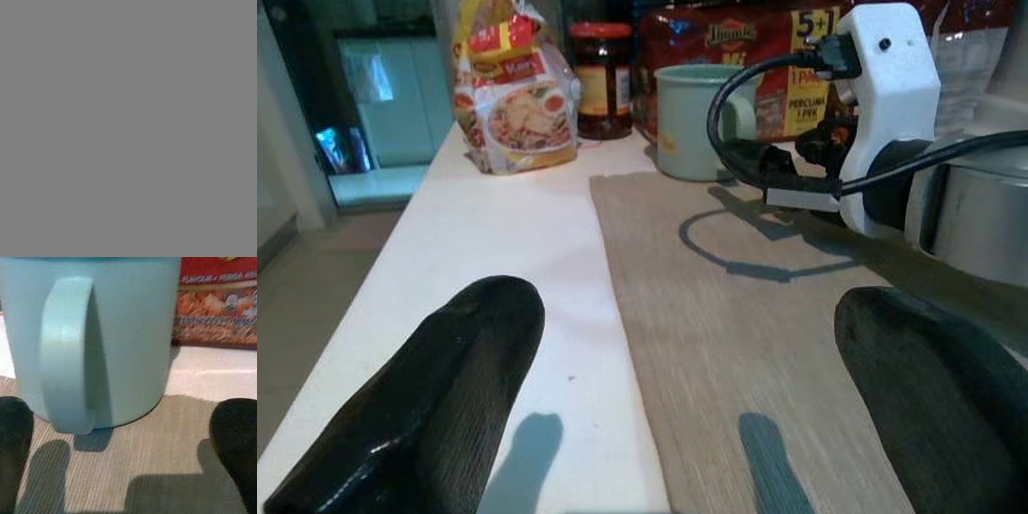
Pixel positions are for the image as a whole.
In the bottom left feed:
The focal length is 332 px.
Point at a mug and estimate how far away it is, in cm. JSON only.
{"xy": [85, 319], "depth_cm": 9.8}
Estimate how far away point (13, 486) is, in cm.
8.2
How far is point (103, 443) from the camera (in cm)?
13.9
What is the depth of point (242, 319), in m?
0.193
